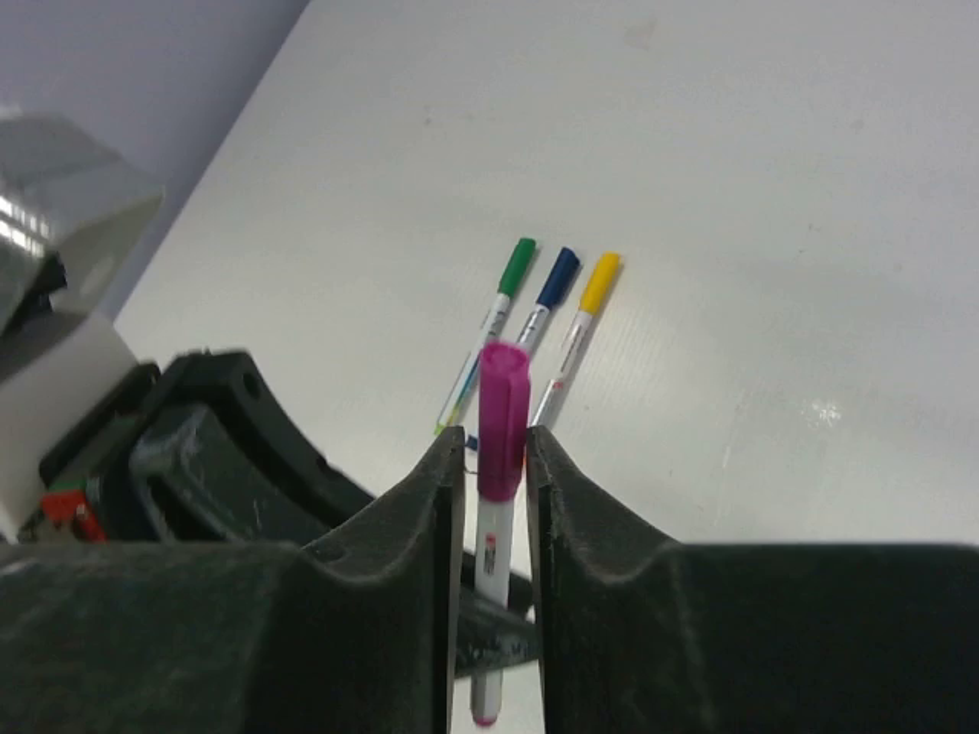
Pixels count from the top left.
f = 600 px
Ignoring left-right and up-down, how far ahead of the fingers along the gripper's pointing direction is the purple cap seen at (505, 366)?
0.7 cm
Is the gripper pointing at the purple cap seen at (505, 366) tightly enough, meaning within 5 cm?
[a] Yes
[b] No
a
